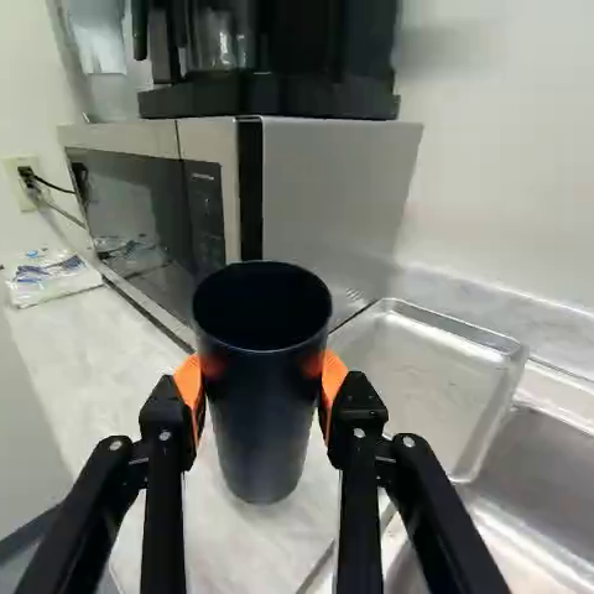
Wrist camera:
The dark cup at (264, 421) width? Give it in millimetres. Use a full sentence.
The dark cup at (264, 421) measures 60 mm across.
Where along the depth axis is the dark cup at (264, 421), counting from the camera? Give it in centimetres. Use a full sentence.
From the viewpoint of this photo, the dark cup at (264, 421) is 15.4 cm away.
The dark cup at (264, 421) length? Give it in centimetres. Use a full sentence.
Lengthwise, the dark cup at (264, 421) comes in at around 17.3 cm.
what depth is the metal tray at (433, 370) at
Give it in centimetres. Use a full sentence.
The estimated depth of the metal tray at (433, 370) from the camera is 44.5 cm.
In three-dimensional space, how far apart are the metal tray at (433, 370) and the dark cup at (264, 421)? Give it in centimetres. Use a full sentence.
distance from the metal tray at (433, 370) to the dark cup at (264, 421) is roughly 39.3 cm
